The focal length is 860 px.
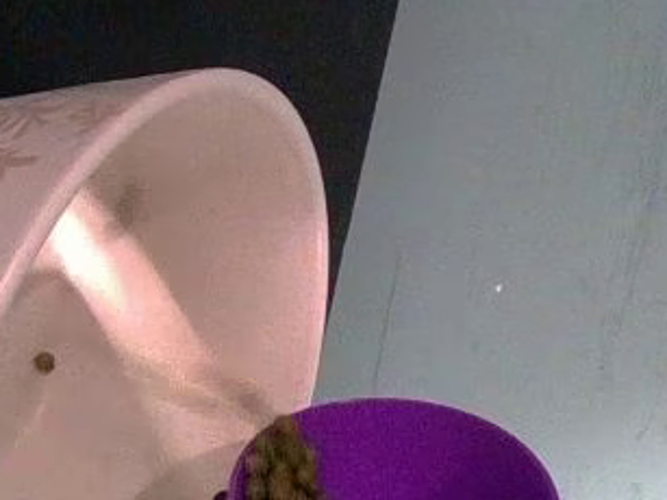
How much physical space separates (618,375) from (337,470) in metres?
0.581

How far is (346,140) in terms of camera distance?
430 mm

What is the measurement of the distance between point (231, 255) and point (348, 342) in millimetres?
563

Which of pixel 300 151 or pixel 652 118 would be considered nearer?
pixel 300 151

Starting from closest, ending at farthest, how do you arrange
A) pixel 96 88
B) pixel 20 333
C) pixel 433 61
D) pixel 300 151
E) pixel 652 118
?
pixel 96 88 < pixel 300 151 < pixel 20 333 < pixel 652 118 < pixel 433 61

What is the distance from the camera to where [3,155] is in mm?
127

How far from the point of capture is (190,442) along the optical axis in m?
0.225

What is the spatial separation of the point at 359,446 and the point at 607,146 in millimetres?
605

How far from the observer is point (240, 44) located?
1.031ft

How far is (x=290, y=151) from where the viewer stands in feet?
0.625

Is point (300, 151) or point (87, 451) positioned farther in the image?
point (87, 451)

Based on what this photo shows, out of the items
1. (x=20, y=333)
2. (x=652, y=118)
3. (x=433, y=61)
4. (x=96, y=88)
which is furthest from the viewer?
(x=433, y=61)

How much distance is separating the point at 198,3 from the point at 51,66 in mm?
76

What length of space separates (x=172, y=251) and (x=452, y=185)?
0.555m

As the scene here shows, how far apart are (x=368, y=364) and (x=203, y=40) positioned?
20.20 inches

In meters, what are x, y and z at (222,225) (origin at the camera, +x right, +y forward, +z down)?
(-0.028, 0.213, -0.006)

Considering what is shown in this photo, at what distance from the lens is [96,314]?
229mm

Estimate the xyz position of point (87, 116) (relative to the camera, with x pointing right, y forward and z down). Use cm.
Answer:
(-3.7, 12.9, -2.0)

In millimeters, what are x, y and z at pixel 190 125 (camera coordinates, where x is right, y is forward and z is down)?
(-29, 173, -25)

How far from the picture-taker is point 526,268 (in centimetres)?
72.7

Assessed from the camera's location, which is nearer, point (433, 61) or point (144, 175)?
point (144, 175)

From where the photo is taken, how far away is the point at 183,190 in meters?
0.208

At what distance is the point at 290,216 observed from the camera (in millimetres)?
208
